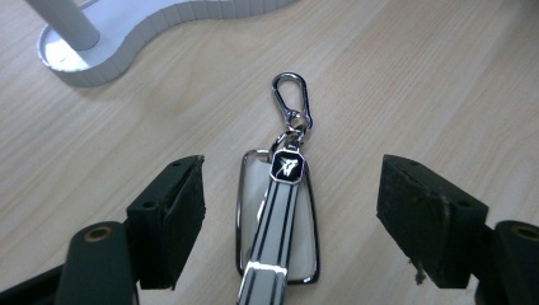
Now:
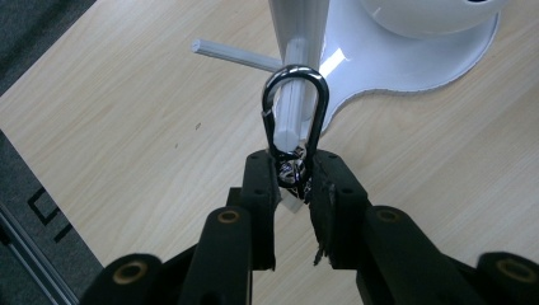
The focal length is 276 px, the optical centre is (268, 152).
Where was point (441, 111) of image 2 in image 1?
[291, 29]
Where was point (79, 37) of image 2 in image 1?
out of view
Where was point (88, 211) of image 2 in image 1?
out of view
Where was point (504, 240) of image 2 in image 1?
hidden
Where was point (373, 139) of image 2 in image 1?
[197, 71]
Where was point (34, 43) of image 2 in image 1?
out of view
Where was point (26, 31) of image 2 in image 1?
out of view
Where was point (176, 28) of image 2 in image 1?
out of view
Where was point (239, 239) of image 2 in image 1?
on the gripper
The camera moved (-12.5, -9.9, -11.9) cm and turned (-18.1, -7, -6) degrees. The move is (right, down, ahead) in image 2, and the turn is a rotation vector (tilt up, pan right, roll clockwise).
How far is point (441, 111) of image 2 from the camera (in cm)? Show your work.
Same point in image 1: (291, 29)
Lens distortion: small
Corrected for the turn = (291, 29) rotated by (18.1, 7, 6) degrees = (357, -96)
Parallax in y = -96 - 111 = -207 px
Pixels from centre = -96 - 152 = -248 px
Depth = (focal length * move down - pixels from centre * move ahead) / parallax = (276 * (-9.9) - (-248) * (-11.9)) / (-207) = (-2732.4 - 2951.2) / (-207) = -5683.6 / (-207) = 27.5 cm
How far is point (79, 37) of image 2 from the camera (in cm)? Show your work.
Same point in image 1: out of view, so can't triangulate
Estimated depth ≈ 33.1 cm
